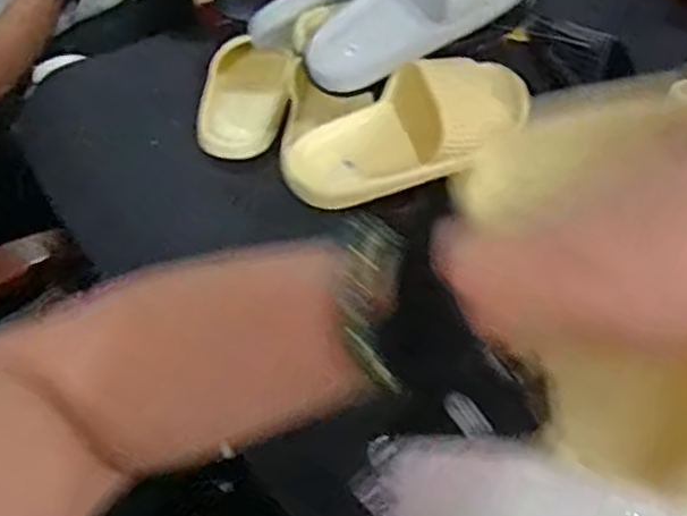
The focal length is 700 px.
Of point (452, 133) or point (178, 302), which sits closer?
point (178, 302)

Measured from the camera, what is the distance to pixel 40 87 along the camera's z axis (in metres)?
0.933

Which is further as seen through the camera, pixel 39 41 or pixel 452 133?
pixel 39 41

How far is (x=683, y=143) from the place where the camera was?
1.002 ft

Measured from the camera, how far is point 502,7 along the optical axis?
0.650 m

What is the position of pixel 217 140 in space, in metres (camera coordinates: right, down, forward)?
(-0.133, -0.130, 0.796)

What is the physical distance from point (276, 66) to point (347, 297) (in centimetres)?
66.2

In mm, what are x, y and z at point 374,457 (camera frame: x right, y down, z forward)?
(25, 143, 507)

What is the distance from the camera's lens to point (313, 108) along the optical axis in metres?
0.820

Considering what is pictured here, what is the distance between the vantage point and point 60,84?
0.936 meters

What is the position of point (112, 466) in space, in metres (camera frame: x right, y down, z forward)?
(-0.092, 0.085, 0.306)

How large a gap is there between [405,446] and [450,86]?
0.354 meters

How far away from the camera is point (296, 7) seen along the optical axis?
0.792 m

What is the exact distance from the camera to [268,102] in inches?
32.09

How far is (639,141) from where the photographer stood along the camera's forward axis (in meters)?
0.316

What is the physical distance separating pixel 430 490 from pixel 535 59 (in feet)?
1.610

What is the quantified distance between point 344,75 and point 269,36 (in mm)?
162

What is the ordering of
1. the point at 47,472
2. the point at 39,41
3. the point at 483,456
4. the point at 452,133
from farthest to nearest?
1. the point at 39,41
2. the point at 452,133
3. the point at 483,456
4. the point at 47,472

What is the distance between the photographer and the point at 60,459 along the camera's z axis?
0.297 meters

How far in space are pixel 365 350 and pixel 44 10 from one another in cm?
110.2

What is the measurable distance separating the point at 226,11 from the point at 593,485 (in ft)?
2.732

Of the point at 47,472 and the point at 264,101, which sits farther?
the point at 264,101

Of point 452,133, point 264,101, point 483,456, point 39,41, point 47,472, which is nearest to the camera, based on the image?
point 47,472
